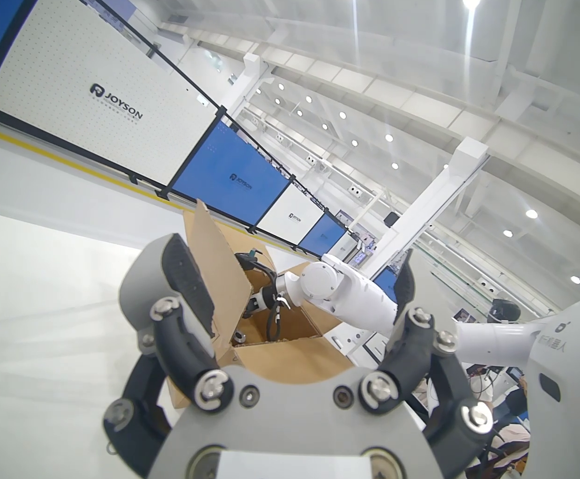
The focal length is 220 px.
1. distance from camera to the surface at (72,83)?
155.0 cm or so.
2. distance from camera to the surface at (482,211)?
835.6 cm or so.
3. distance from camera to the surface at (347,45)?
726.8 cm or so.
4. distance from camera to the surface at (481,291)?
824.5 cm or so.
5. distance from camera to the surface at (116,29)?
149.5 cm or so.
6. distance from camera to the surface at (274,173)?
331.9 cm or so.
